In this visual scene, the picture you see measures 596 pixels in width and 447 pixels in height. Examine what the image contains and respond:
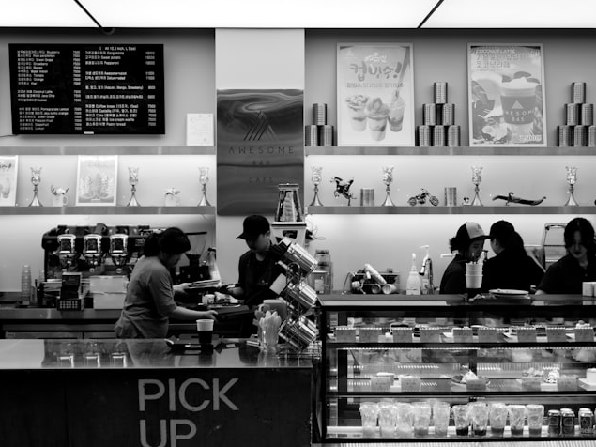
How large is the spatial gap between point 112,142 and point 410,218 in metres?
2.51

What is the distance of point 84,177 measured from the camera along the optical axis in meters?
5.91

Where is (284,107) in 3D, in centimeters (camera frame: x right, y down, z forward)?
(-10, -88, 574)

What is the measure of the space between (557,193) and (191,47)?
3192 millimetres

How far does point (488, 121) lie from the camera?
6.17 metres

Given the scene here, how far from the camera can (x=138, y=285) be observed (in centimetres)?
414

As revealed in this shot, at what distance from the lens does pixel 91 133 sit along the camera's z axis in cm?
589

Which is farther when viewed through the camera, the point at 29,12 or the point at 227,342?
the point at 29,12

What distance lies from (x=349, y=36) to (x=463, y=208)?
1.63 m

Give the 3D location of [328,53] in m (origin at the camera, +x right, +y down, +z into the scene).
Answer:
(0.24, -1.37, 6.10)

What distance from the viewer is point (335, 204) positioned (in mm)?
6078

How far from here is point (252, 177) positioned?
5.72 meters

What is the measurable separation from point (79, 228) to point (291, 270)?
285 cm

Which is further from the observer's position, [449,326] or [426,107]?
[426,107]

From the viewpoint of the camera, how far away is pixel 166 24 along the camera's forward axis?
5.61 metres

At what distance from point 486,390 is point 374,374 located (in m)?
0.49

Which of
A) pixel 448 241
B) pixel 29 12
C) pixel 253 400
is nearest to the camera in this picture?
pixel 253 400

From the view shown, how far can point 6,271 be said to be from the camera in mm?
5965

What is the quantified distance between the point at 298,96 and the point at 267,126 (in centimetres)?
33

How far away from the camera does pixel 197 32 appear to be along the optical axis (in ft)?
19.7

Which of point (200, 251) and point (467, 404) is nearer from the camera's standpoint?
point (467, 404)

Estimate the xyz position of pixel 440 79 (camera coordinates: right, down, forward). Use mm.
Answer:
(1140, -1159, 6185)

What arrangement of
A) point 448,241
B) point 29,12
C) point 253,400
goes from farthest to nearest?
point 448,241
point 29,12
point 253,400
